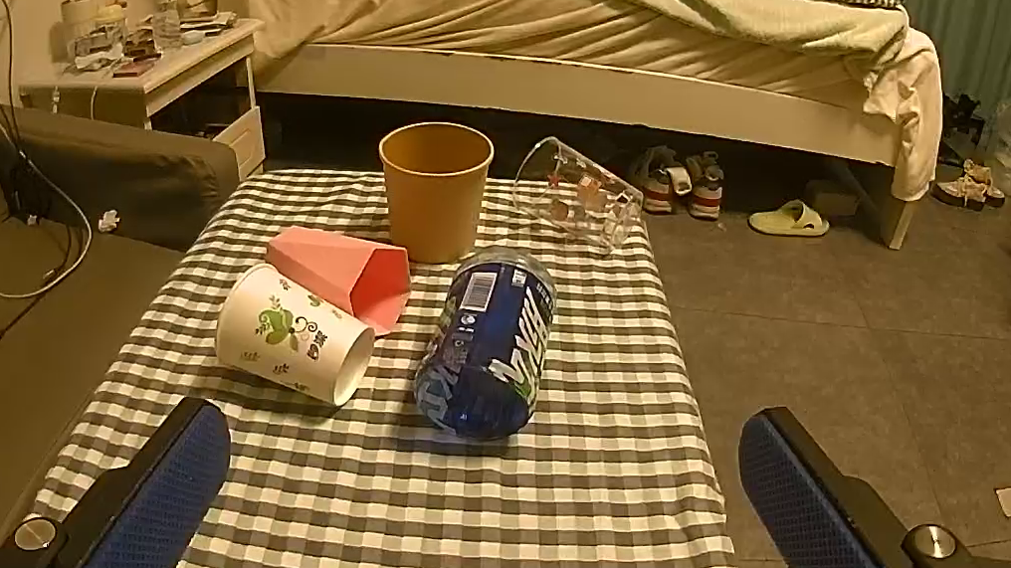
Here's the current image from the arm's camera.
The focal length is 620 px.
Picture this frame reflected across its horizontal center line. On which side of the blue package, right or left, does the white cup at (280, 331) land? left
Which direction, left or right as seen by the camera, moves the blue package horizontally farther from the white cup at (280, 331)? right
